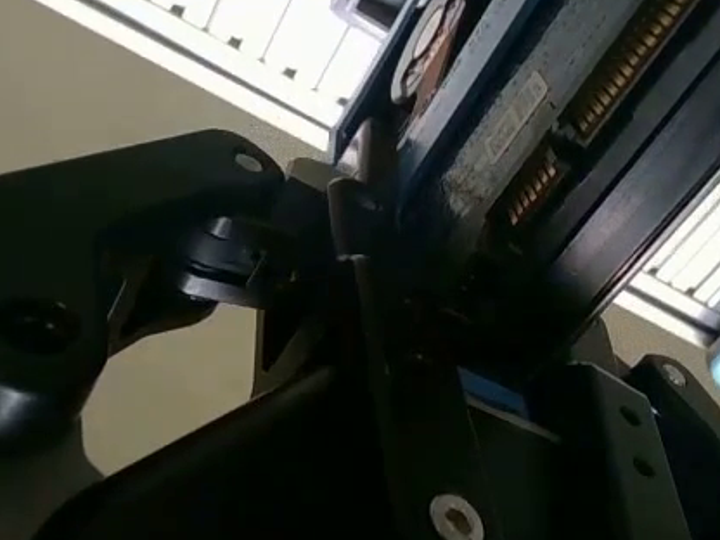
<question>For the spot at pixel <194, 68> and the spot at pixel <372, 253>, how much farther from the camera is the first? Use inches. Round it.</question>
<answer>14 inches.</answer>
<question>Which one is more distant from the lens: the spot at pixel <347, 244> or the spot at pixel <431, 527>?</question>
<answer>The spot at pixel <347, 244>.</answer>
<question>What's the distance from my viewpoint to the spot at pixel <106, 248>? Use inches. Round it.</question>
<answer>3 inches.</answer>
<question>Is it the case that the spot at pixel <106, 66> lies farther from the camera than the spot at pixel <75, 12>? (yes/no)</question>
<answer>Yes.</answer>
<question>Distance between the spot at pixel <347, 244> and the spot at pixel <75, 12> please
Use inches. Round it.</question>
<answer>17 inches.</answer>
